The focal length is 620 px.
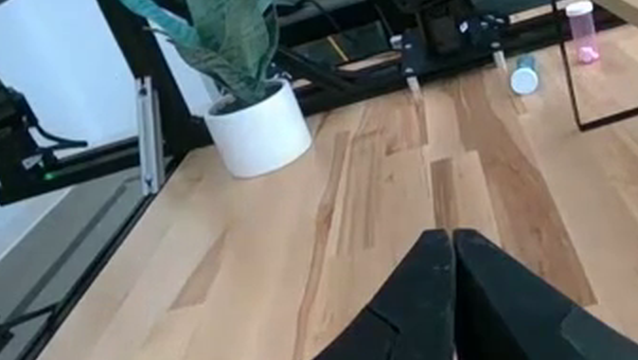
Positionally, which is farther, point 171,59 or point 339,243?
point 171,59

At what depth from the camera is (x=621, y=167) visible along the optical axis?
1.406ft

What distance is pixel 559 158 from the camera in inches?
18.54

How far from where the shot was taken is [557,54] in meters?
0.67

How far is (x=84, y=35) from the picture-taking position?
3020 mm

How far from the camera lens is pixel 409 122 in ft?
2.12

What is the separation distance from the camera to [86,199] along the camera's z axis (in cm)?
90.7

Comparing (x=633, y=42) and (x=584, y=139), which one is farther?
(x=633, y=42)

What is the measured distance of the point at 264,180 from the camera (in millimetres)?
647

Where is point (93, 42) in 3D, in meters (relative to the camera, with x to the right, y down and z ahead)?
(-1.060, -0.660, 3.063)

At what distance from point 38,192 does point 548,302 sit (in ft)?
2.95

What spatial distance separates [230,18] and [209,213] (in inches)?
7.44

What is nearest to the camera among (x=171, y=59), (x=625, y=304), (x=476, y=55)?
(x=625, y=304)

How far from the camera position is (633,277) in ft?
1.09

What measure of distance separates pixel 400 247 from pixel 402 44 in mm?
416

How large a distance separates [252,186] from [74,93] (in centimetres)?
260.1

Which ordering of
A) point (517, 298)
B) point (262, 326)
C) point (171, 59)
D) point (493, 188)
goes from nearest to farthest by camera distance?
1. point (517, 298)
2. point (262, 326)
3. point (493, 188)
4. point (171, 59)

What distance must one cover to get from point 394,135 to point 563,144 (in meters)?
0.19

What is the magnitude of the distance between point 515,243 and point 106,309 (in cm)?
33.1

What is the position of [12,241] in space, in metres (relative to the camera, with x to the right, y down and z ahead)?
(-1.206, 0.240, 2.642)

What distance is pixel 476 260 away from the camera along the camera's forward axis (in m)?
0.09

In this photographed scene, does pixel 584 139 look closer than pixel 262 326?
No

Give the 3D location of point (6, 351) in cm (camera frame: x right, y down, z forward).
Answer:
(-23.5, 13.0, 51.0)
